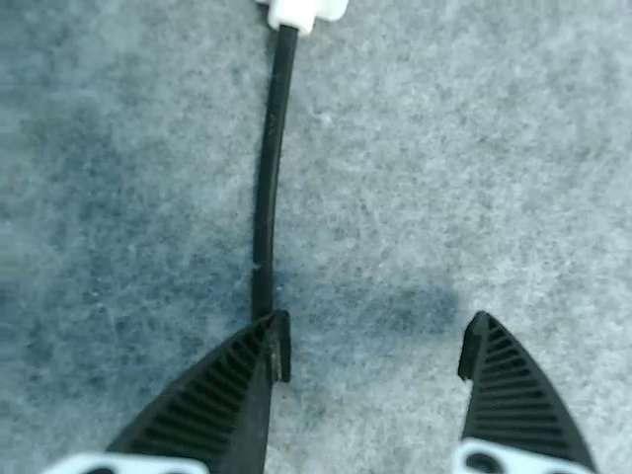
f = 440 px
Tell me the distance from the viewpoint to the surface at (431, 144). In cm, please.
roughly 12.8 cm

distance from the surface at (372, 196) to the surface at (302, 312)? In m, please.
roughly 0.038 m

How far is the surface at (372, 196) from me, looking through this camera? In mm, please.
roughly 126 mm

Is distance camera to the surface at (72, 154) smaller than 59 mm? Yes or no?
no

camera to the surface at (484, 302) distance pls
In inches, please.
roughly 5.0 in

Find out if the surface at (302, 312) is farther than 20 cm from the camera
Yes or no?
no

